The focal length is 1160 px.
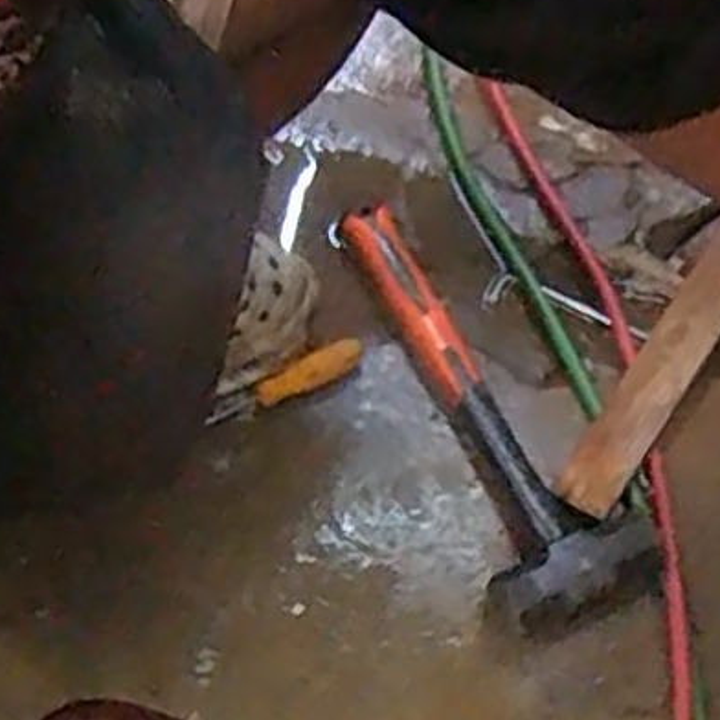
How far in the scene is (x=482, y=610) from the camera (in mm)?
813

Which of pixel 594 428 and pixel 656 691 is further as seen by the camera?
pixel 594 428

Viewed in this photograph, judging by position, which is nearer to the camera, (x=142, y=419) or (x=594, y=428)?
(x=142, y=419)

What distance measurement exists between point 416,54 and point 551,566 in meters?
0.464

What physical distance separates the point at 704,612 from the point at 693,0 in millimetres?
652

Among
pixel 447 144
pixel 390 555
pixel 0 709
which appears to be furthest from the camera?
pixel 447 144

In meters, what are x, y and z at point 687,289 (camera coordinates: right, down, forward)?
(0.263, -0.054, 0.945)

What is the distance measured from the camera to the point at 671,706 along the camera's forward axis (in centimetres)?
78.3

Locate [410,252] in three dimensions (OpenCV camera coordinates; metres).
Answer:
(0.041, -0.083, 0.953)

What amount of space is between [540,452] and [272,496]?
7.98 inches

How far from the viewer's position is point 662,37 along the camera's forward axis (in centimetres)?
25.5

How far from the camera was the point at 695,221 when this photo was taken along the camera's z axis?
3.199ft

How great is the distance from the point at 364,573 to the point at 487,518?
10.0cm

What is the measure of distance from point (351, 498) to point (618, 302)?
27.3cm

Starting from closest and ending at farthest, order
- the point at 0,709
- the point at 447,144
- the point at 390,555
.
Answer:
the point at 0,709, the point at 390,555, the point at 447,144

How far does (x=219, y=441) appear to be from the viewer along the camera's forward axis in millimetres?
874

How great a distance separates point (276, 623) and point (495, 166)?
0.430 metres

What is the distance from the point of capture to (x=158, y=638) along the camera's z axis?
796mm

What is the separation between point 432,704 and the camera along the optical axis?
78.3 centimetres

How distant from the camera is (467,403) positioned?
881 millimetres

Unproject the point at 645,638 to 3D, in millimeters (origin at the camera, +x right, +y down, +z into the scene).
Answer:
(202, 197, 799)

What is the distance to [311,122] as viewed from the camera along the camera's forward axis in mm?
1014

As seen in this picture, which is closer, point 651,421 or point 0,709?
point 0,709
